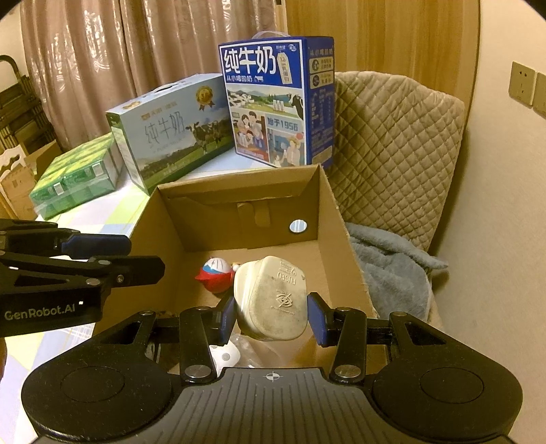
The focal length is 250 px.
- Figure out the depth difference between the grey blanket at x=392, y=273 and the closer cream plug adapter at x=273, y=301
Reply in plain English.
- Depth-wise, the grey blanket at x=392, y=273 exceeds the cream plug adapter at x=273, y=301 by 46.2 centimetres.
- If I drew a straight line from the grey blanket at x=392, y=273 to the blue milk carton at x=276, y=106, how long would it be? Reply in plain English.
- The vector from the grey blanket at x=392, y=273 to the blue milk carton at x=276, y=106 has a length of 47.2 centimetres.
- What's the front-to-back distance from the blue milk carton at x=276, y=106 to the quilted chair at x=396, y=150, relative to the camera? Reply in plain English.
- The depth of the quilted chair at x=396, y=150 exceeds that of the blue milk carton at x=276, y=106 by 10.5 centimetres.
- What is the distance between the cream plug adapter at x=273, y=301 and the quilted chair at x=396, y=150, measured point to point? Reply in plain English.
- A straight line from the cream plug adapter at x=273, y=301 to the quilted chair at x=396, y=150 would be 56.2 centimetres long.
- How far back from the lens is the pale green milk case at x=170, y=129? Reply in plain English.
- The distance between the lens and the pale green milk case at x=170, y=129 is 48.2 centimetres.
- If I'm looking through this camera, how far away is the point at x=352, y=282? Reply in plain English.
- Looking through the camera, the point at x=352, y=282 is about 20.5 centimetres away.
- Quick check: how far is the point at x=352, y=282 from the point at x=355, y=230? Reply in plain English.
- The point at x=352, y=282 and the point at x=355, y=230 sit about 48.1 centimetres from each other.
